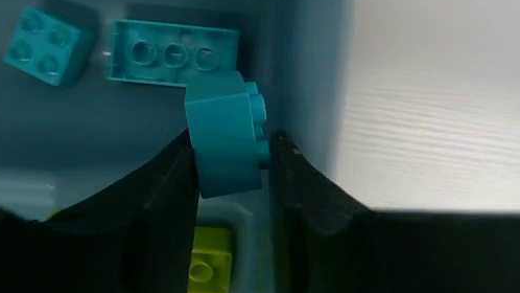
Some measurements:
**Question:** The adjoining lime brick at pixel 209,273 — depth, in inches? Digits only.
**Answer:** 8

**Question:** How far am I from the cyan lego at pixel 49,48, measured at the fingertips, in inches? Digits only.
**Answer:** 4

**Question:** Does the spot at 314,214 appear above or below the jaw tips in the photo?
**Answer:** below

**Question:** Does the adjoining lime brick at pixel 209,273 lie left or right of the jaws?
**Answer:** left

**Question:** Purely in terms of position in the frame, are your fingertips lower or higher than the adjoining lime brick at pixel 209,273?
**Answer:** higher

